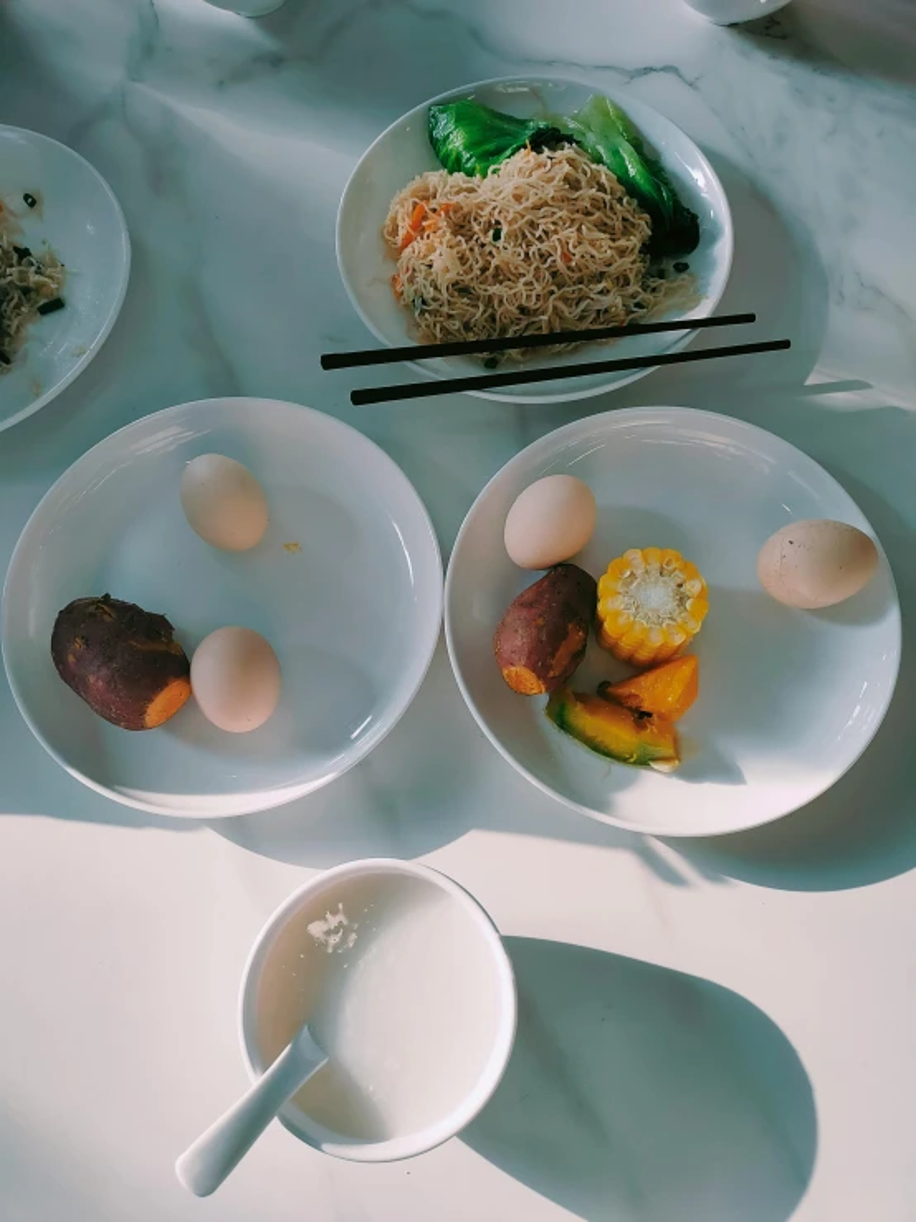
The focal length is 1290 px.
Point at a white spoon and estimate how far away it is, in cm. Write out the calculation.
Position in the image: (248, 1118)
Opposite edges: (186, 1186), (314, 1042)
Apparent size = sqrt((314 - 186)^2 + (1186 - 1042)^2) = 193 px
Real size: about 8.1 cm
Distance from the camera = focal length * real size / apparent size = 1290 * 8.1 / 193 = 54.1 cm
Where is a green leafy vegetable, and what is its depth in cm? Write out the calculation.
Position in the image: (584, 128)
Opposite edges: (432, 108), (696, 217)
Apparent size = sqrt((696 - 432)^2 + (217 - 108)^2) = 286 px
Real size: about 16.5 cm
Distance from the camera = focal length * real size / apparent size = 1290 * 16.5 / 286 = 74.4 cm
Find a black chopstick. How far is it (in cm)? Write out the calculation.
Position in the image: (553, 372)
Opposite edges: (351, 399), (791, 343)
Apparent size = sqrt((791 - 351)^2 + (399 - 343)^2) = 444 px
Real size: about 23.3 cm
Distance from the camera = focal length * real size / apparent size = 1290 * 23.3 / 444 = 67.7 cm
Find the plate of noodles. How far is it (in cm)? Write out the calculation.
Position in the image: (533, 227)
Opposite edges: (338, 230), (731, 227)
Apparent size = sqrt((731 - 338)^2 + (230 - 227)^2) = 393 px
Real size: about 22.3 cm
Distance from the camera = focal length * real size / apparent size = 1290 * 22.3 / 393 = 73.2 cm
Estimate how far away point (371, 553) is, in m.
0.699
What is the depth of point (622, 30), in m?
0.819
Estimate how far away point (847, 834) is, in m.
0.663
